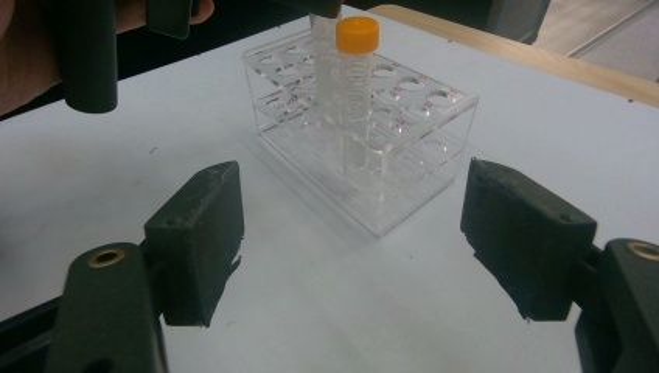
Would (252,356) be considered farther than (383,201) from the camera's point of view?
No

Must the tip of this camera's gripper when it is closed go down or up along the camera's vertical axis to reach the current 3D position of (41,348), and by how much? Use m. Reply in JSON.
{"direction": "down", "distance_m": 0.021}

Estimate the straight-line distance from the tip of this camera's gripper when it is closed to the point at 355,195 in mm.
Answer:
136

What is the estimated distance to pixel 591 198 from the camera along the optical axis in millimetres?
237

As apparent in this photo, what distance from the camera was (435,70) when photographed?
0.373 m

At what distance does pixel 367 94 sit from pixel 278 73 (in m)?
0.084

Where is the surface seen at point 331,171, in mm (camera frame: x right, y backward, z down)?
(2, -263, -11)

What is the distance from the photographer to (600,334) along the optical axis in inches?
2.44

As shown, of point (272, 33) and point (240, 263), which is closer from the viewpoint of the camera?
point (240, 263)

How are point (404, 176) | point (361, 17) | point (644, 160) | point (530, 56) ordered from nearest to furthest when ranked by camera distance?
point (361, 17)
point (404, 176)
point (644, 160)
point (530, 56)

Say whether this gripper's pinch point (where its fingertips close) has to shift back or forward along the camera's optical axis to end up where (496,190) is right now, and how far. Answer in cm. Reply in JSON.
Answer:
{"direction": "back", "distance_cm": 3.0}

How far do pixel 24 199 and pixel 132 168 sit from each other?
0.079 meters

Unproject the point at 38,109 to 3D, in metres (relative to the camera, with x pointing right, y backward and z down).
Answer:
(-0.302, -0.349, -0.080)

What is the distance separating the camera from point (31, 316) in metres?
0.060

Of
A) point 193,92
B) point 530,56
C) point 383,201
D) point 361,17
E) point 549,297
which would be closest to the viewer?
point 549,297

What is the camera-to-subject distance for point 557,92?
1.088 ft

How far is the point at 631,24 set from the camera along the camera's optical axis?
2074mm

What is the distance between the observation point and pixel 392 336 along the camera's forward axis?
0.178 m

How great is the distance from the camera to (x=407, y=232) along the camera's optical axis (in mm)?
224

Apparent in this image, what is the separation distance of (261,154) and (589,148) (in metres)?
0.269

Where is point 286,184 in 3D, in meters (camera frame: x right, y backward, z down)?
(-0.032, -0.260, -0.002)

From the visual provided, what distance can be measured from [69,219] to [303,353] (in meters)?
0.199

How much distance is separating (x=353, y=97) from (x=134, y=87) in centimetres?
30.2

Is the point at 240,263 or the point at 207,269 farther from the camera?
the point at 240,263

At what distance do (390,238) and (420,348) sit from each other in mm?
69

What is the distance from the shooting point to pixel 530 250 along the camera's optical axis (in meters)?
0.072

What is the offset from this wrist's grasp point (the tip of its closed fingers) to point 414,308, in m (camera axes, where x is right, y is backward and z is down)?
(0.039, -0.076, 0.062)
